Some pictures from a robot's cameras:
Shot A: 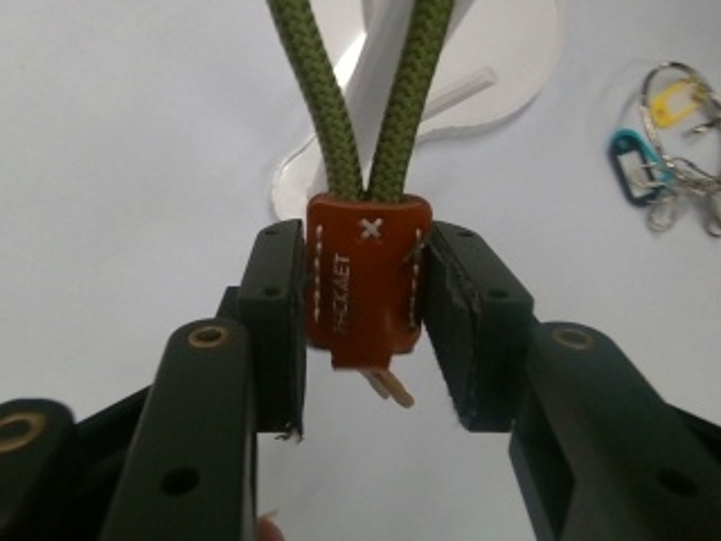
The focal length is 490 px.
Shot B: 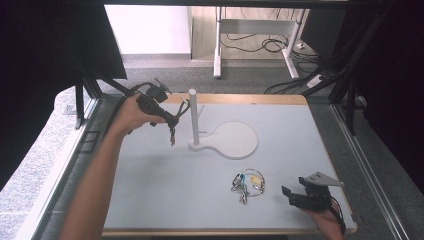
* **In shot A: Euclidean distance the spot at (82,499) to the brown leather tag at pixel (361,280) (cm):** 6
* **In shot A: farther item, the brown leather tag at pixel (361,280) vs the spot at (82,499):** brown leather tag at pixel (361,280)
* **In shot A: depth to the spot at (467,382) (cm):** 8
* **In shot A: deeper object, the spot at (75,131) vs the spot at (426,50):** spot at (75,131)
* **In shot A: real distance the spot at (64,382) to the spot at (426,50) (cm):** 23
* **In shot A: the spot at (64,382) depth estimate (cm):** 23
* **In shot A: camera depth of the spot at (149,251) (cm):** 25
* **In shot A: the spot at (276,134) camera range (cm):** 27
